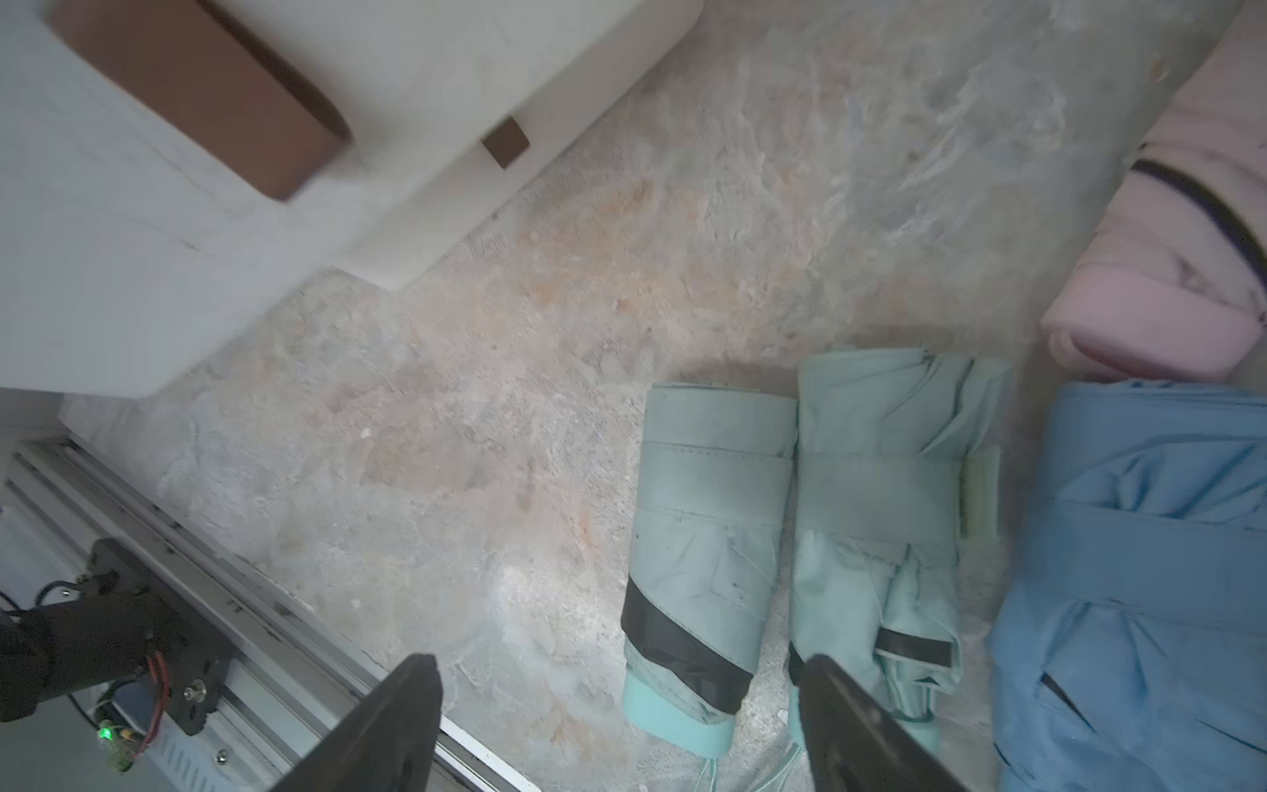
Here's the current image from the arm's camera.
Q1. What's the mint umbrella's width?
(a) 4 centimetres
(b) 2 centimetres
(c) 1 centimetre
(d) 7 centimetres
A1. (d) 7 centimetres

